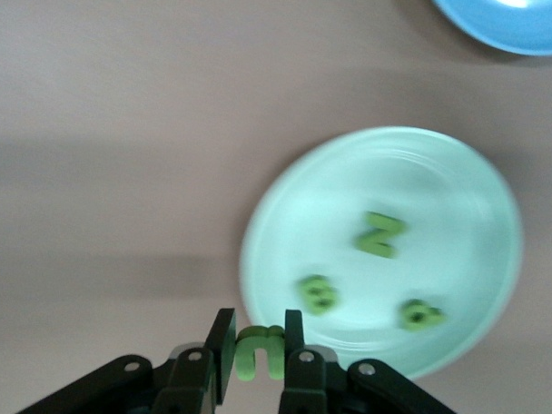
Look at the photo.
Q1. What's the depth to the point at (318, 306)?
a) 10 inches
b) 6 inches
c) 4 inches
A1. a)

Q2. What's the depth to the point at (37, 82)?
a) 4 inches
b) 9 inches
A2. b)

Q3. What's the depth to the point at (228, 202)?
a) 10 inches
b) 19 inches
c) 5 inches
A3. a)

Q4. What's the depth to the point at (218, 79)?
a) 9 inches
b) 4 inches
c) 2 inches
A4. a)

